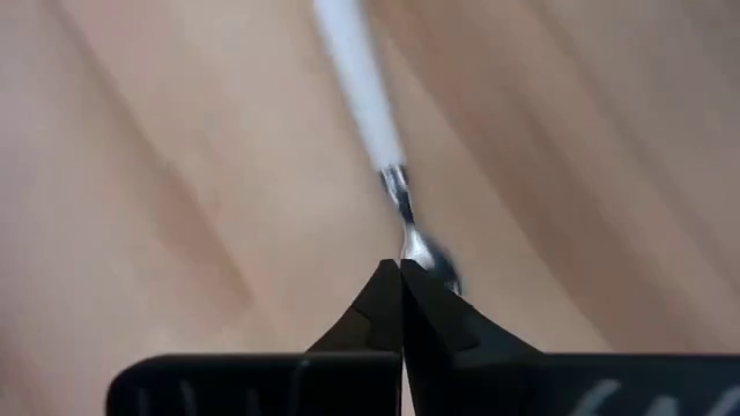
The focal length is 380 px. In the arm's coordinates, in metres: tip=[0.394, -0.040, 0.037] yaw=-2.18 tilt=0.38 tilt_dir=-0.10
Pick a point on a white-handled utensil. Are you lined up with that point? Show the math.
White-handled utensil: at (360, 80)
Going straight down, the gripper lands at: (412, 252)
Offset right in the picture ≈ -0.020 m
Offset up in the picture ≈ 0.068 m
Picture right, in the arm's axes = (cos(yaw), sin(yaw)) = (cos(-2.18), sin(-2.18)) = (-0.572, -0.820)
Picture up, in the arm's axes = (-sin(yaw), cos(yaw)) = (0.820, -0.572)
Move = offset right * picture right + offset up * picture up = -0.020 * (-0.572, -0.820) + 0.068 * (0.820, -0.572) = (0.067, -0.022) m
New position = tip + move = (0.394, -0.040) + (0.067, -0.022) = (0.461, -0.062) m
Distance to move = sqrt(0.067^2 + (-0.022)^2) = 0.071 m
Lined up (within 0.02 m)? 0.071 >= 0.02, so no
